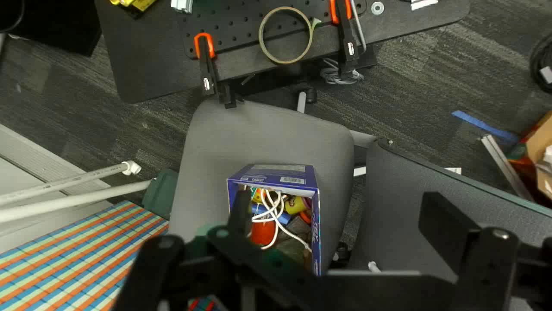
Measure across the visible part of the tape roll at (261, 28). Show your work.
Physical size ≈ 8.7 cm
Edge pixels: (260, 25), (310, 45)
Apparent size = √((310 − 260)² + (45 − 25)²) = 54 px
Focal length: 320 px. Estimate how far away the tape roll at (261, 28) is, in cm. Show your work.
Depth = focal length × physical size / apparent size = 320 × 8.7 / 54 = 51.6 cm
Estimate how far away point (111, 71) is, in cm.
136.4
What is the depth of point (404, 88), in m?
1.228
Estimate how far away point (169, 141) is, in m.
1.368
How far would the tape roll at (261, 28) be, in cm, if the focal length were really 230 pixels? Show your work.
Depth = focal length × physical size / apparent size = 230 × 8.7 / 54 = 37.1 cm
